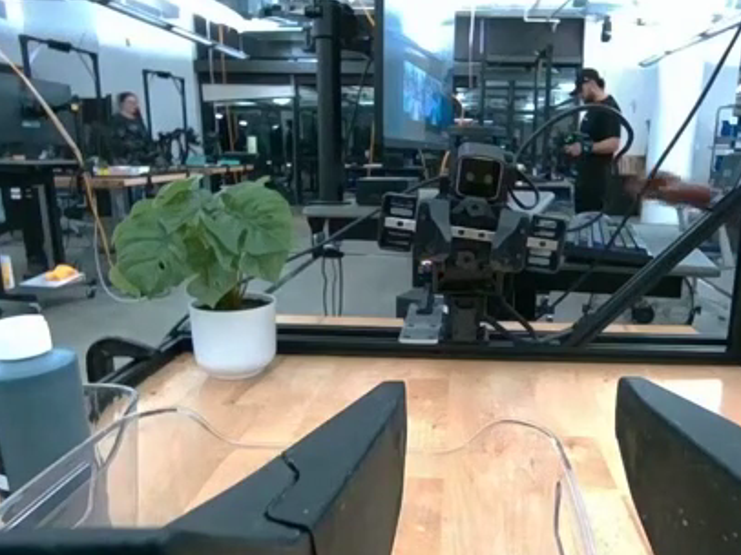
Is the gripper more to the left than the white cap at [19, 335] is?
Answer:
No
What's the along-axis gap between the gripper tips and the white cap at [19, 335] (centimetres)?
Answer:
19.9
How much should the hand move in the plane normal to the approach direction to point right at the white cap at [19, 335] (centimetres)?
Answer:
left: 25.0, down: 7.6
